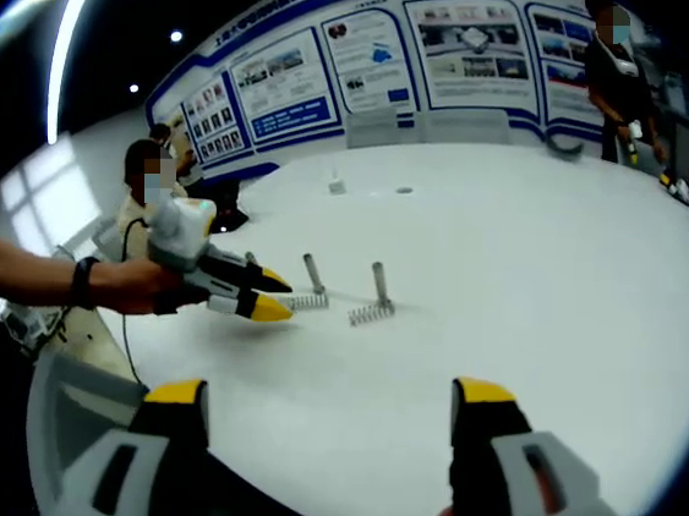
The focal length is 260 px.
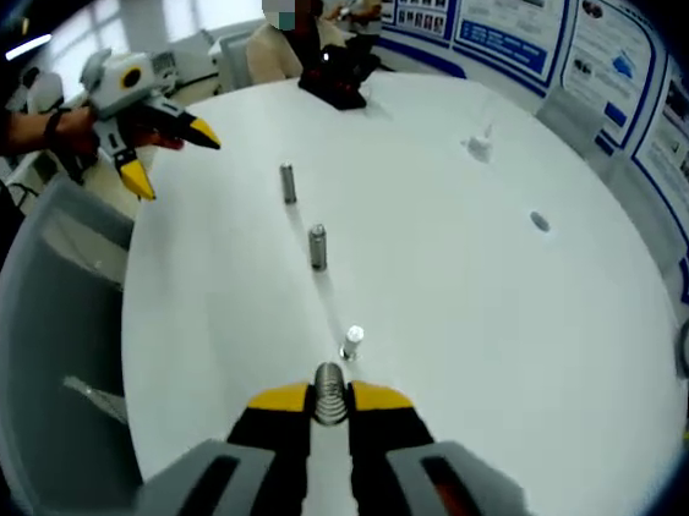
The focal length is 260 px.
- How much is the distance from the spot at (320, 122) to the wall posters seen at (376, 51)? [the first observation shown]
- 91 cm
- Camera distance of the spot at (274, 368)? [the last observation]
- 20 cm
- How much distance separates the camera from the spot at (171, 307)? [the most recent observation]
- 22 cm
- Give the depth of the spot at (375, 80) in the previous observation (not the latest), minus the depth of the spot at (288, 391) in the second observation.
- 170 cm
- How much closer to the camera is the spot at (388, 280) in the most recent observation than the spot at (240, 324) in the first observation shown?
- 6 cm
